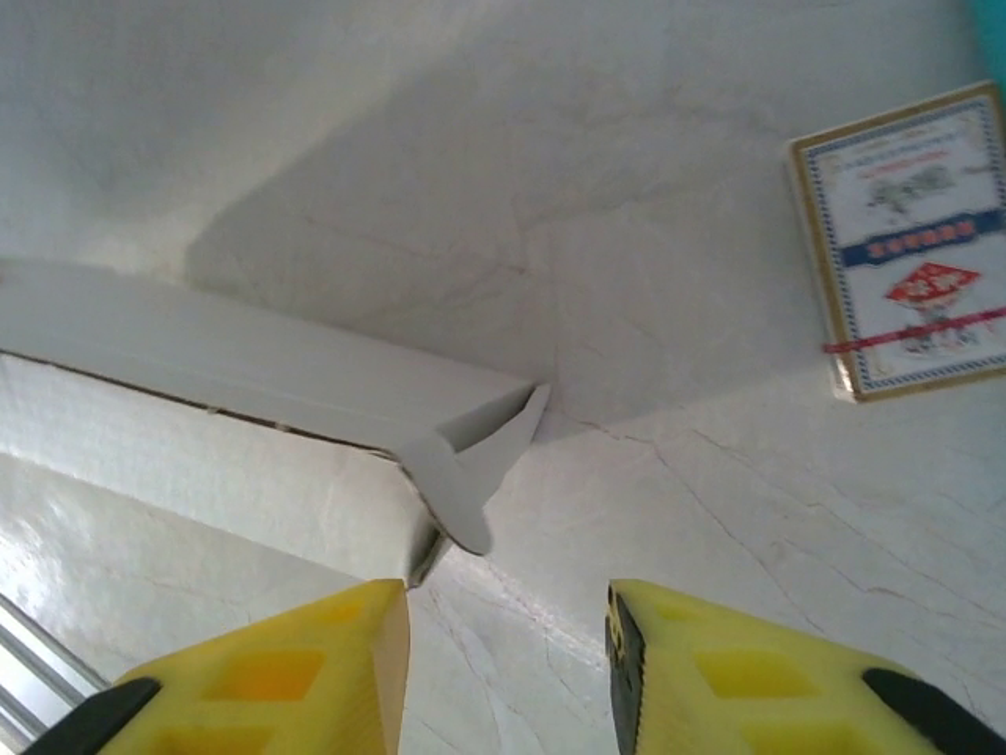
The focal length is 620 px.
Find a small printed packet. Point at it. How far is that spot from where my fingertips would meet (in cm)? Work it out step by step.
Where the fingertips would meet: at (505, 612), depth ≈ 9.3 cm
Small printed packet: at (912, 260), depth ≈ 19.1 cm
Ahead = object depth - fingertip depth = 19.1 - 9.3 = 9.8 cm
Right of the fingertips ≈ 12.9 cm
Down from the fingertips ≈ -7.2 cm
Straight-line distance = √(ahead² + right² + down²) = √(9.8² + 12.9² + (-7.2)²) = 17.7 cm
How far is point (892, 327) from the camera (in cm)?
19.4
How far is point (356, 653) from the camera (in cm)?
6.9
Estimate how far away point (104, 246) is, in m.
0.295
